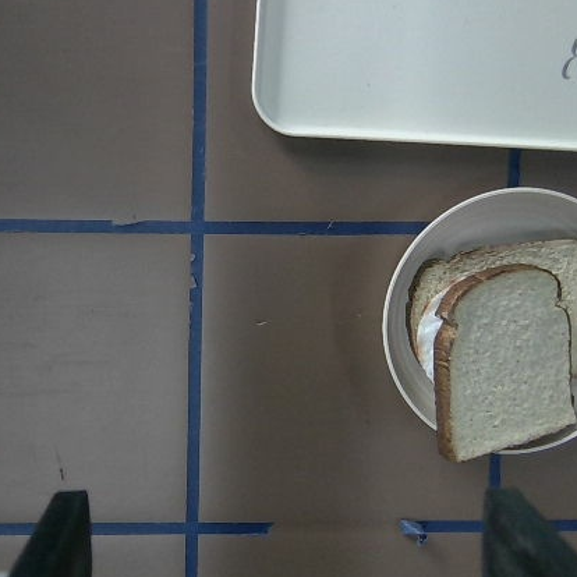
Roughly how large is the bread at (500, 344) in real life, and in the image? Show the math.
Physical size ≈ 13.1 cm
Edges: (495, 267), (507, 447)
Size in pixels = √((507 - 495)² + (447 - 267)²) = 180 px
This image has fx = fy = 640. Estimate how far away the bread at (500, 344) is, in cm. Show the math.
Distance = focal length × physical size / size in pixels = 640 × 13.1 / 180 = 46.6 cm
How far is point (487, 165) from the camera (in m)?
0.476
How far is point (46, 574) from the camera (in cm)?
11.4
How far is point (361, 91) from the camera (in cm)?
46.1
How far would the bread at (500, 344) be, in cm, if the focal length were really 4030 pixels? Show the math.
Distance = focal length × physical size / size in pixels = 4030 × 13.1 / 180 = 293.3 cm
